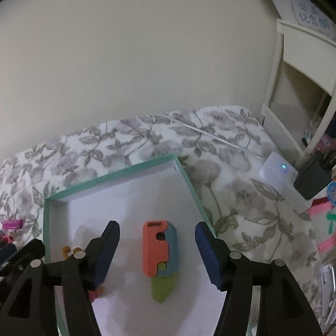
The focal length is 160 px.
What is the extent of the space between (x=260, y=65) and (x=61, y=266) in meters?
0.497

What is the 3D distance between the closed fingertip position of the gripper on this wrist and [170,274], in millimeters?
74

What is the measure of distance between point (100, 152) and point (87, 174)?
54 millimetres

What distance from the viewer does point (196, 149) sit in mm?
282

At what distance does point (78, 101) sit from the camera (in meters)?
0.314

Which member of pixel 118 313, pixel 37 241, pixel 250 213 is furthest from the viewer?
pixel 250 213

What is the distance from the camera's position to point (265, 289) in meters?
0.048

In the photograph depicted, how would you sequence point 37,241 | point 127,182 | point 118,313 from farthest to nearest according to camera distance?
point 127,182, point 118,313, point 37,241

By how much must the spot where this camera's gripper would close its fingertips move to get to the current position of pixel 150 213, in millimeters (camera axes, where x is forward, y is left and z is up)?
(89, 15, -15)

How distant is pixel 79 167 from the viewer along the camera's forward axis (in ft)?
0.898

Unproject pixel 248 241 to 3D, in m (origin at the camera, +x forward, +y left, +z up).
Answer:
(0.182, -0.114, -0.098)

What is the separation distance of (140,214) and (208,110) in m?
0.286

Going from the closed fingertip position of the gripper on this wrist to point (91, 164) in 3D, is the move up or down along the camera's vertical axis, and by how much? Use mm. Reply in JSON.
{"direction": "up", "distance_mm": 57}

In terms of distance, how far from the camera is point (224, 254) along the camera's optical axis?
2.84 inches

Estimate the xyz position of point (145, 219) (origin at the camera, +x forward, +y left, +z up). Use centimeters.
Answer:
(20.9, 3.1, -7.0)

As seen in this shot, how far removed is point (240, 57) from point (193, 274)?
44.1cm

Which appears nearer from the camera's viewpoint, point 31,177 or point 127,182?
point 127,182

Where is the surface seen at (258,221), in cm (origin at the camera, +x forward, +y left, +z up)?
(19.8, -13.5, -7.5)

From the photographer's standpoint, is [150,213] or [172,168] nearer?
[150,213]

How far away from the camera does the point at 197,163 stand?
0.264 metres

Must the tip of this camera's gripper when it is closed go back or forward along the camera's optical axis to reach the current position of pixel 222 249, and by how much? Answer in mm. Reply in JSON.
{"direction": "back", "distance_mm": 49}

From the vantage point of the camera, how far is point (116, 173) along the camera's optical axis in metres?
0.229

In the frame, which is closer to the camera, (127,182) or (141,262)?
(141,262)

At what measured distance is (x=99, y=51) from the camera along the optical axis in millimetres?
240

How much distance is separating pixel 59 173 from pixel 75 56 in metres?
0.256

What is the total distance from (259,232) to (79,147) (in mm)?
374

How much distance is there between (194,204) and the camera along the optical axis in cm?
21.8
